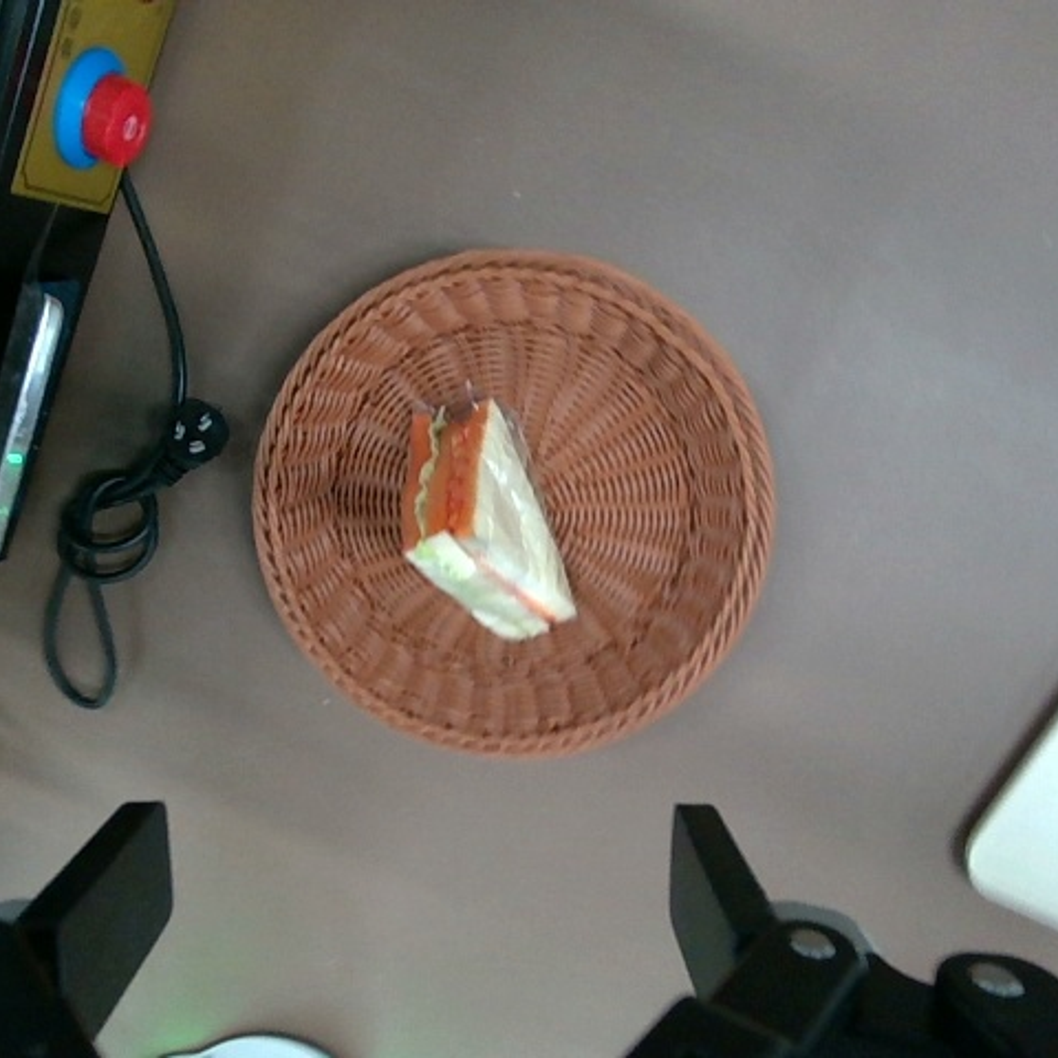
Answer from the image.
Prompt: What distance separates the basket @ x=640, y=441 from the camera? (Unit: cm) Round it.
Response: 50

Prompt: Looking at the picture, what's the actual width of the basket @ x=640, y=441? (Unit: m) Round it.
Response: 0.29

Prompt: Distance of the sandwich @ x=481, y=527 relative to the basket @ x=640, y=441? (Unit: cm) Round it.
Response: 14

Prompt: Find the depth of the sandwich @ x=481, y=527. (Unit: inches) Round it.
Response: 16

